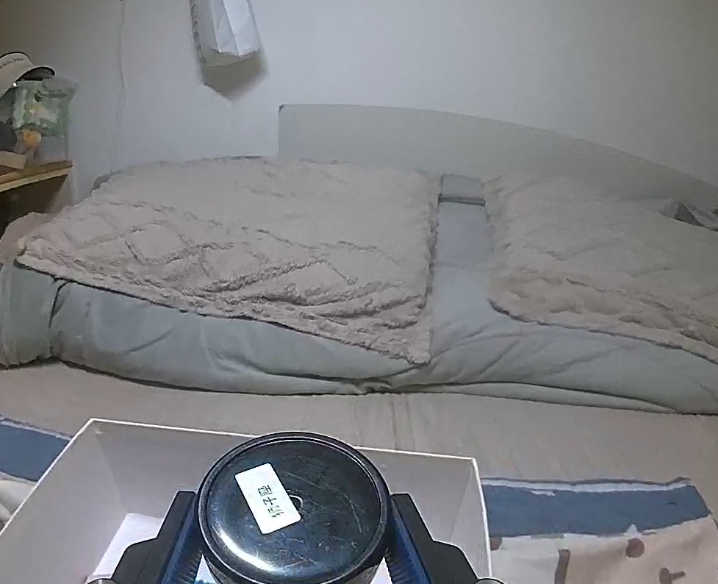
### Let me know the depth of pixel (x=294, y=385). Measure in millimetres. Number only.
617

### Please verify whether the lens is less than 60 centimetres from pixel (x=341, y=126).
No

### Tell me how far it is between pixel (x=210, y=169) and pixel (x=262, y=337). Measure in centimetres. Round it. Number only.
42

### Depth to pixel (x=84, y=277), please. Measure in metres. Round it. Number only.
0.62

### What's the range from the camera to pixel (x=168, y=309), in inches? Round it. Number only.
25

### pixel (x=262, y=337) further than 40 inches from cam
No

